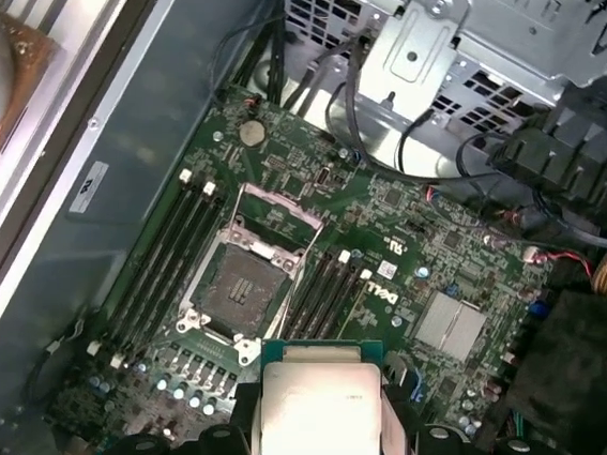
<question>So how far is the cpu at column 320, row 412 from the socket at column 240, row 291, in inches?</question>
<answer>7.5</answer>
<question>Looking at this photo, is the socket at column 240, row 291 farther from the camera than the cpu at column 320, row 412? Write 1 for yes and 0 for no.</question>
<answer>1</answer>
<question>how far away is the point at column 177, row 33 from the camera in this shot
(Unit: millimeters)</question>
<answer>222</answer>
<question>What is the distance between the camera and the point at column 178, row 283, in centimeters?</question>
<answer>33.0</answer>
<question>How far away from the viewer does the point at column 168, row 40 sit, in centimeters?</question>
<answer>21.3</answer>
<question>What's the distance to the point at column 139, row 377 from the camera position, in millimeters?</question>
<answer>329</answer>
